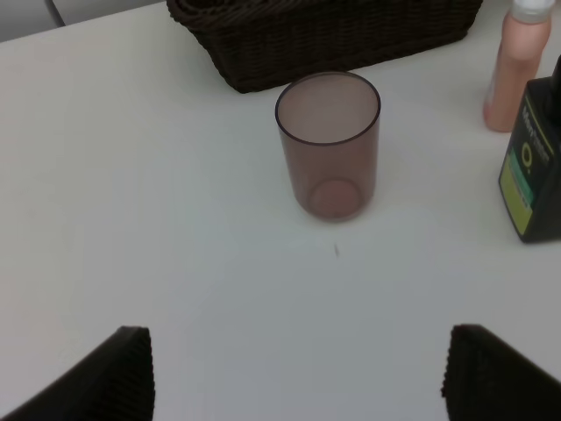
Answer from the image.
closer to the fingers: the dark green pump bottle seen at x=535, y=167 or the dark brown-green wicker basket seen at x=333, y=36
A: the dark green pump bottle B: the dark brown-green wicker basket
A
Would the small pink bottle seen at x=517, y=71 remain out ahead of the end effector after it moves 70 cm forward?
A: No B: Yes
A
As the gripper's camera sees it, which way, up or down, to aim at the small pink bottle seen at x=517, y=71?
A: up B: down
A
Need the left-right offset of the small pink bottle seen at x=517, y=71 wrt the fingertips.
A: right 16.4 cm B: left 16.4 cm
A
